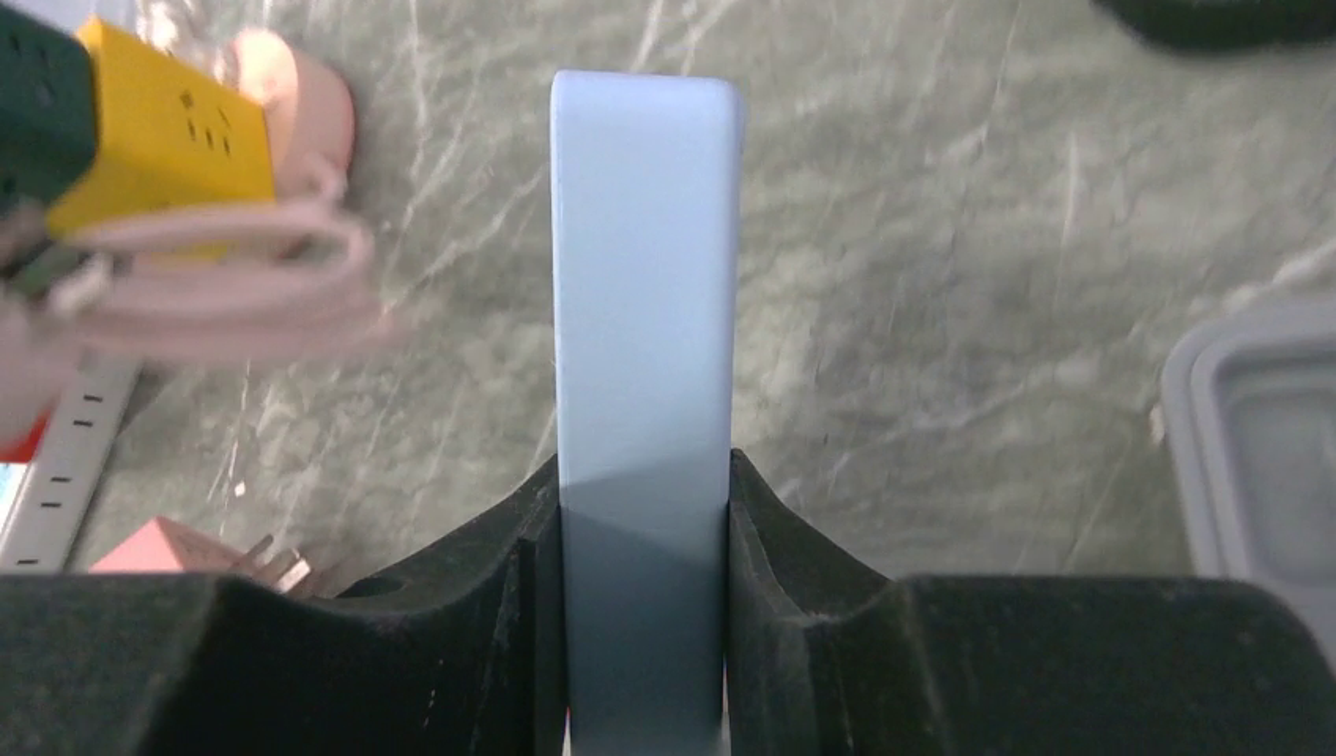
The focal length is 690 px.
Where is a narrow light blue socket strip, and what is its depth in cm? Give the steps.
Location: (648, 268)
Endpoints: (556, 413), (730, 413)
Size in the image = 730 − 556 = 174 px
Physical size ≈ 2.6 cm
Depth = focal length × physical size / size in the image = 690 × 2.6 / 174 = 10.3 cm
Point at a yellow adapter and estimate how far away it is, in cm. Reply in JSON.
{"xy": [159, 133], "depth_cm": 24.0}
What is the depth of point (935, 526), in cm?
16.7
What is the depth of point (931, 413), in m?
0.17
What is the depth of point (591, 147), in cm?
9.1
